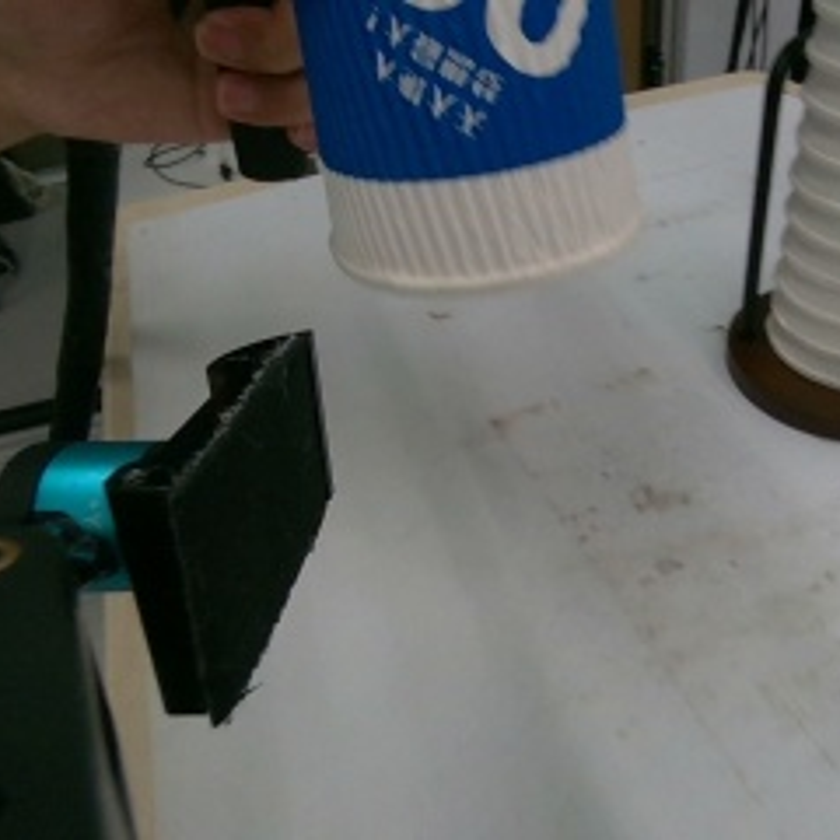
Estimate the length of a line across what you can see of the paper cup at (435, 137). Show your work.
True size ≈ 6.1 cm
Opposite edges: (324, 154), (622, 111)
Size in pixels = √((622 - 324)² + (154 - 111)²) = 301 px
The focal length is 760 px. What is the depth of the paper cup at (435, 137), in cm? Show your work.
Distance = focal length · true size / size in pixels = 760 · 6.1 / 301 = 15.4 cm
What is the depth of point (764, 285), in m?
0.385
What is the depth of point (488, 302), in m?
0.389
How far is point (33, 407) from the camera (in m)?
1.376
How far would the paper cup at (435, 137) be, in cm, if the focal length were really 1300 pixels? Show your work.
Distance = focal length · true size / size in pixels = 1300 · 6.1 / 301 = 26.3 cm
